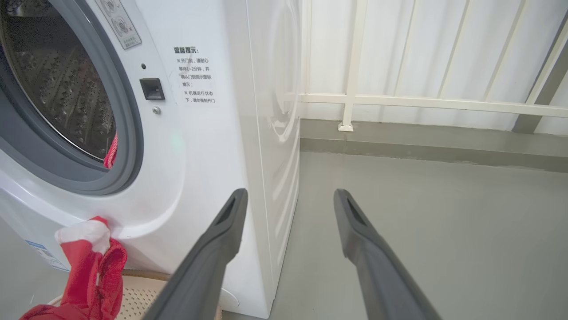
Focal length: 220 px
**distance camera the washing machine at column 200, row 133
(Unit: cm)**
About 22 centimetres from the camera.

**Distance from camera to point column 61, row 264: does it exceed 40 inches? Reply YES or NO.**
NO.

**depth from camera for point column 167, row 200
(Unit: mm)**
Roughly 312 millimetres.

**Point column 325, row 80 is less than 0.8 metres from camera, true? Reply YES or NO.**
NO.

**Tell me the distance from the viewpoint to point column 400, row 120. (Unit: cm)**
120 centimetres.

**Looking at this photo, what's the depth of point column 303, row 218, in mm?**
I'd estimate 724 millimetres.

